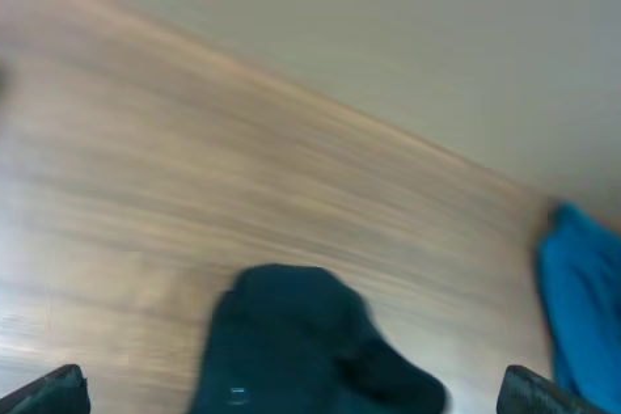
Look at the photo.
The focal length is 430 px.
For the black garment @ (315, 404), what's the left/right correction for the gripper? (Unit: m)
0.014 metres right

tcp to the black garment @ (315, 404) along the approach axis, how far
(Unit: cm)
16.0 centimetres

